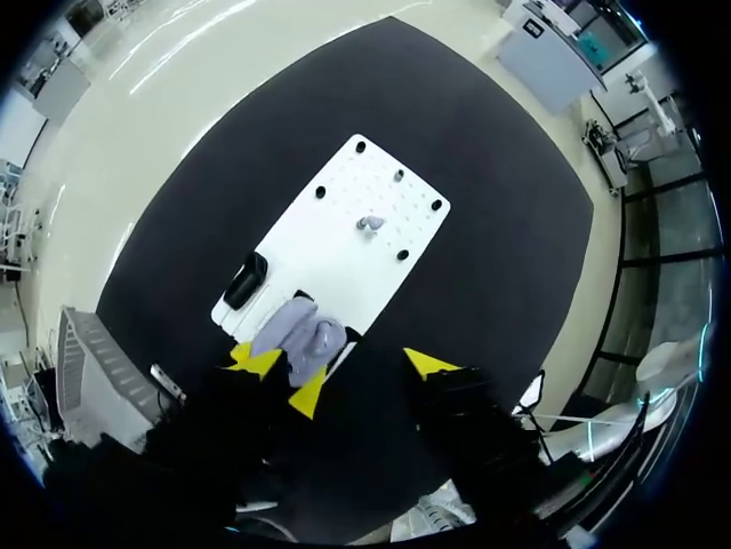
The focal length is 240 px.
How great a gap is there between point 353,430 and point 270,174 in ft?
1.13

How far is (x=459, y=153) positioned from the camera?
12.14 inches

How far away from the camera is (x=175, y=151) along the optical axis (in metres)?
0.26

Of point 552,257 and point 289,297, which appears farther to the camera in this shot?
point 552,257

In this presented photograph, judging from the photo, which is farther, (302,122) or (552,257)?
(552,257)

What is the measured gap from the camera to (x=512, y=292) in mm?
304

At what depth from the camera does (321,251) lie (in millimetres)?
269

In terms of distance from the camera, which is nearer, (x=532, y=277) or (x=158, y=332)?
(x=158, y=332)

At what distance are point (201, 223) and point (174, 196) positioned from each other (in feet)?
0.23

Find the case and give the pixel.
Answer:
[299, 332]

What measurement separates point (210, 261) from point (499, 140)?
48.8cm

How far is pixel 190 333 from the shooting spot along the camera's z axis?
0.25 metres

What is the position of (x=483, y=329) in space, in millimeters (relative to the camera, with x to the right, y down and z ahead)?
(184, 87, 294)

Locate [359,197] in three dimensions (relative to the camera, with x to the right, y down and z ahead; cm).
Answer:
(0.8, -8.3, 27.8)

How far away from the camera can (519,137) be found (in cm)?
33.4

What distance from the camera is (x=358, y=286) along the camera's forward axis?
0.27m

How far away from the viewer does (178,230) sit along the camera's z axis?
0.26m

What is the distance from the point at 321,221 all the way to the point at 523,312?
330mm
